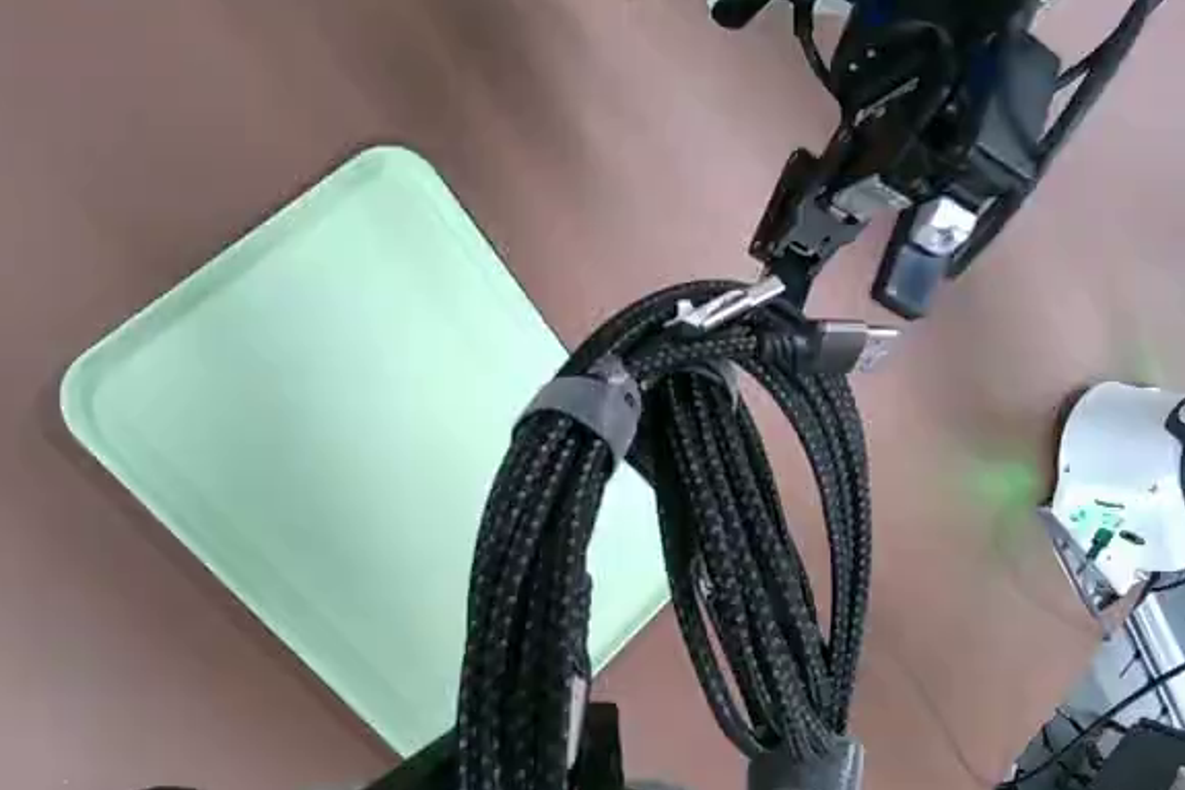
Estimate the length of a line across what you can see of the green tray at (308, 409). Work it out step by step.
Actual size ≈ 27.2 cm
Edge pixels: (224, 582), (518, 287)
Apparent size = sqrt((518 - 224)^2 + (582 - 287)^2) = 416 px
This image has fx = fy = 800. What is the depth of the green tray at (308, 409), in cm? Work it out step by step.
Depth = focal length * actual size / apparent size = 800 * 27.2 / 416 = 52.3 cm
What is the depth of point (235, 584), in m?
0.500
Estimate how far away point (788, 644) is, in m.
0.170
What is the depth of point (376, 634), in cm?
53.7
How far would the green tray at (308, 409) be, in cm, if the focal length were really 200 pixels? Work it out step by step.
Depth = focal length * actual size / apparent size = 200 * 27.2 / 416 = 13.1 cm
